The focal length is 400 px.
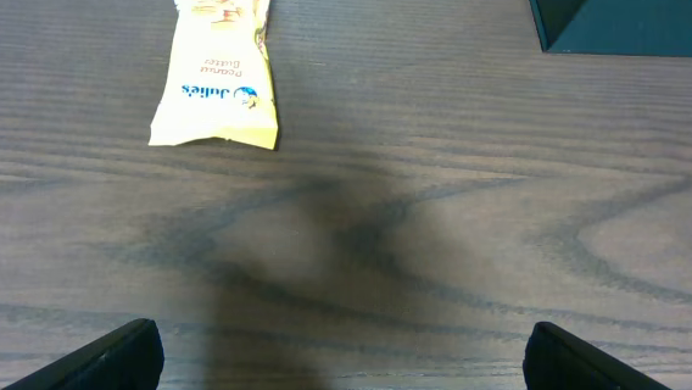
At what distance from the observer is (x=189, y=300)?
0.188m

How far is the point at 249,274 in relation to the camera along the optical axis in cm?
19.5

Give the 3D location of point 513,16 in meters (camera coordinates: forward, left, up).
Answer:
(0.274, -0.115, 0.123)

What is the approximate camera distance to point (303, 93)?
236 mm

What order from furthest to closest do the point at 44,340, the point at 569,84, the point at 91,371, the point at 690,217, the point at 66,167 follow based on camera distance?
the point at 569,84, the point at 690,217, the point at 66,167, the point at 44,340, the point at 91,371

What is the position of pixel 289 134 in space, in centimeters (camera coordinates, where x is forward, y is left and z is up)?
(22.5, 3.2, 3.4)

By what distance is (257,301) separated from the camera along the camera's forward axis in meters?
0.191

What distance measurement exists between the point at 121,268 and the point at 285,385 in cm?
9.8

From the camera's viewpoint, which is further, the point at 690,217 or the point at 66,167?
the point at 690,217

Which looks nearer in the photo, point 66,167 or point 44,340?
point 44,340

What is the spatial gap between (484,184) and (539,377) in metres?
0.148

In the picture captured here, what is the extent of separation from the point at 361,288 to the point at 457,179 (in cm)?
8.2

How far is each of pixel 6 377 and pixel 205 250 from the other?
3.89 inches

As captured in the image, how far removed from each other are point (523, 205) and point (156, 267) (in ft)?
0.646

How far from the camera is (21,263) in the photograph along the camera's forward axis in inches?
7.37

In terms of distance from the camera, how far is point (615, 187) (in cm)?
23.1

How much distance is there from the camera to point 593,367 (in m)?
0.071

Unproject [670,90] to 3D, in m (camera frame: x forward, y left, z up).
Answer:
(0.261, -0.213, 0.068)

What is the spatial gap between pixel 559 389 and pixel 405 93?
19.1 cm

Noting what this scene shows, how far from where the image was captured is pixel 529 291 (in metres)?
0.204

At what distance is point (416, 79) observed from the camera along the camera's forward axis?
0.247 metres

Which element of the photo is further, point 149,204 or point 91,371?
point 149,204

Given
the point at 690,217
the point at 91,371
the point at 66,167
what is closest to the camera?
the point at 91,371
